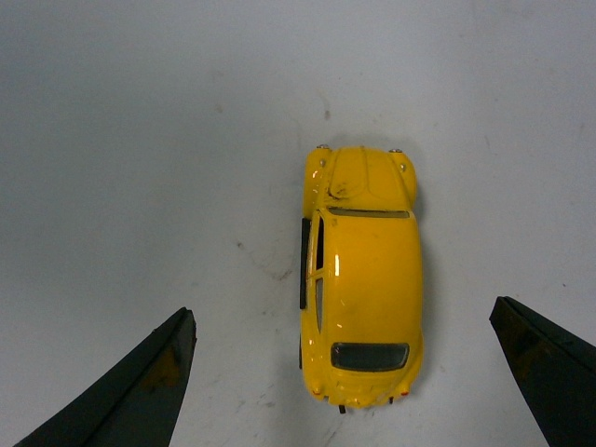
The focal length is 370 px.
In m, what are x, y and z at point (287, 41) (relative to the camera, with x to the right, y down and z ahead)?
(-0.006, -0.099, 0.196)

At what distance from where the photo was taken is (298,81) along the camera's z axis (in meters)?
0.189

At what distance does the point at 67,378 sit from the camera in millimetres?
143

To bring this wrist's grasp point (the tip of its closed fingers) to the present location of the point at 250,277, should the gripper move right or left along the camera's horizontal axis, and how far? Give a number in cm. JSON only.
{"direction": "left", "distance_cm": 2.9}

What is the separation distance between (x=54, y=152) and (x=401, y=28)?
189 millimetres

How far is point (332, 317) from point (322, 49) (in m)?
0.145

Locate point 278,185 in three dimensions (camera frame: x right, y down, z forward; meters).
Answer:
(-0.009, -0.019, 0.172)

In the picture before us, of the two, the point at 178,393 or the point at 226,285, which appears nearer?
the point at 178,393

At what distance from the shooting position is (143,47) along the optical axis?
18.8 cm

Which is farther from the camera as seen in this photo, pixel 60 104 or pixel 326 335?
pixel 60 104

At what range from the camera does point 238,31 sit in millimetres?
195

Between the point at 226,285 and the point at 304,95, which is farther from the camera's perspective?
the point at 304,95

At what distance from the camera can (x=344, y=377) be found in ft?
0.412

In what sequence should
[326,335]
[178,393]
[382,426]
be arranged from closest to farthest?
[178,393] < [326,335] < [382,426]

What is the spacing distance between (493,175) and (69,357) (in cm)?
20.4

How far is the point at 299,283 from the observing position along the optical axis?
0.160m

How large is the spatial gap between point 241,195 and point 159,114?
57 mm

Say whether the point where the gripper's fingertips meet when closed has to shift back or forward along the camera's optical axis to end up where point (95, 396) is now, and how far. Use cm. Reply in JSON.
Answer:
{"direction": "back", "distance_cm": 3.2}

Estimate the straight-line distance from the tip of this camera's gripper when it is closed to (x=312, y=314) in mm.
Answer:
33

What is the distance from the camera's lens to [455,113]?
0.625ft

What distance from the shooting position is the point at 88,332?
5.80 inches

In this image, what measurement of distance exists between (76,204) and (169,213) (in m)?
0.040

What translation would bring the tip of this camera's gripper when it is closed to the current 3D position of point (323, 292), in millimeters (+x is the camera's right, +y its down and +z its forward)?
(1, -1, 24)

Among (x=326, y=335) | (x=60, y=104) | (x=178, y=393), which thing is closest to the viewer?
(x=178, y=393)

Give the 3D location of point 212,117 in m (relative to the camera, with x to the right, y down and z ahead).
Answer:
(-0.041, -0.053, 0.179)

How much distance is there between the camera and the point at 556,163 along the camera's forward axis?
0.610ft

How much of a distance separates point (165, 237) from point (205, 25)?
0.116 m
